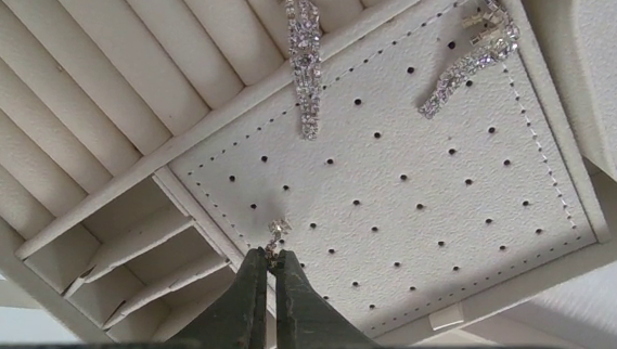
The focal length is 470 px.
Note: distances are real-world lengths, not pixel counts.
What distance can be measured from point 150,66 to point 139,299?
8.7 centimetres

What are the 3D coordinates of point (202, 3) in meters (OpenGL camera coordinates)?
(-0.029, 0.047, -0.129)

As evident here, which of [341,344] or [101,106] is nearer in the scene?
[341,344]

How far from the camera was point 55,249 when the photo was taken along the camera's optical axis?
165mm

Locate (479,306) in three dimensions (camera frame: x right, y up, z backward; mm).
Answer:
(59, -46, -162)

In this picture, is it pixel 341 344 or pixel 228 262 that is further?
pixel 228 262

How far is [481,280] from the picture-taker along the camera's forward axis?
0.534ft

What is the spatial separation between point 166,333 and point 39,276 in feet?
0.177

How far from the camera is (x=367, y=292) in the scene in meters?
0.166

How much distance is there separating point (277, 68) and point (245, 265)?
2.24 inches

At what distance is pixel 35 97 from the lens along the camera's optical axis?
13.9cm

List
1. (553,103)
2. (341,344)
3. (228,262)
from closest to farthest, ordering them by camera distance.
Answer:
(341,344), (553,103), (228,262)

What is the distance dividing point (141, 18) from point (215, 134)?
3.8cm

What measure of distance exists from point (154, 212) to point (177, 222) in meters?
0.032

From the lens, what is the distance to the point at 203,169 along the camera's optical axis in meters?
0.144

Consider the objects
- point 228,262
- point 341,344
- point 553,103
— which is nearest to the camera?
point 341,344

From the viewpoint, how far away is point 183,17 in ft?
0.430

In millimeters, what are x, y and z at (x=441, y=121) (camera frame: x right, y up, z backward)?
(38, 15, -139)

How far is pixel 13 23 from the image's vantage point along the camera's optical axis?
12.9 centimetres

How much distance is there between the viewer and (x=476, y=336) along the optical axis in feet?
0.807

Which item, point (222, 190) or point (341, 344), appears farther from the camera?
point (222, 190)

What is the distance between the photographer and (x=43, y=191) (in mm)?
151

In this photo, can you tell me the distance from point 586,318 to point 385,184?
203 mm
